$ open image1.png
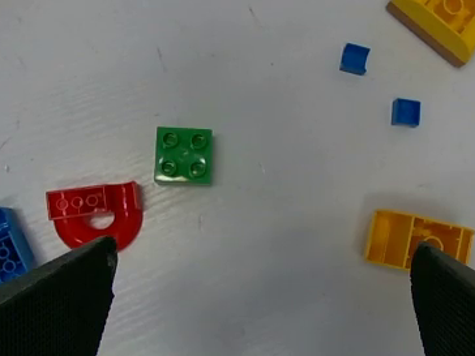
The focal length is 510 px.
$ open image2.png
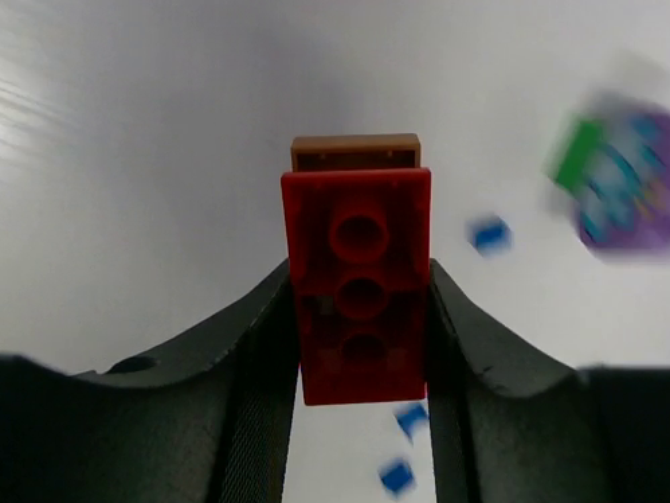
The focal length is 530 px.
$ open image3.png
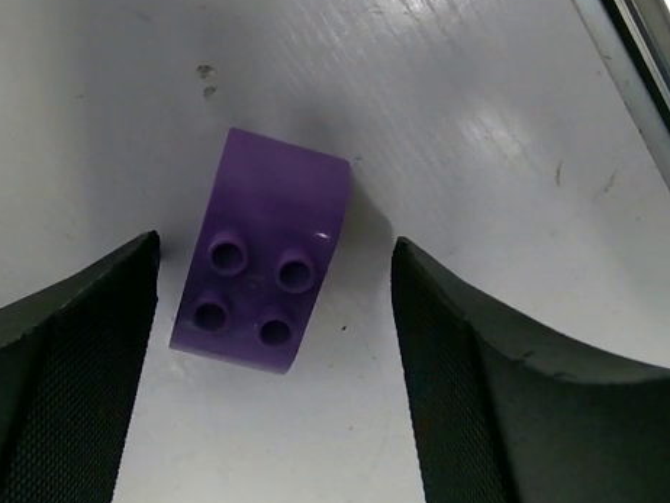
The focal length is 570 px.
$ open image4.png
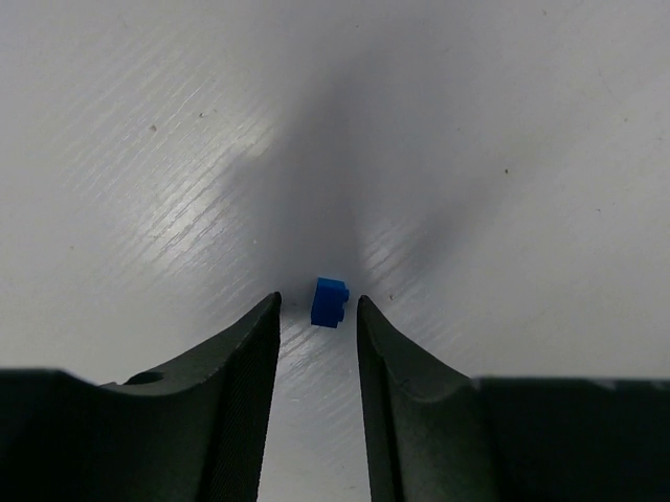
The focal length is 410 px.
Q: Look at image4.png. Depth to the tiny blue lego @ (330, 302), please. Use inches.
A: The tiny blue lego @ (330, 302) is at a depth of 5.8 inches.
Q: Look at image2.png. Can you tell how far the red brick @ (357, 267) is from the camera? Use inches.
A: The red brick @ (357, 267) appears at a camera distance of 4.7 inches.
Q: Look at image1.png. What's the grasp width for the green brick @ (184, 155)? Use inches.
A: Width-wise, the green brick @ (184, 155) comes in at 1.2 inches.
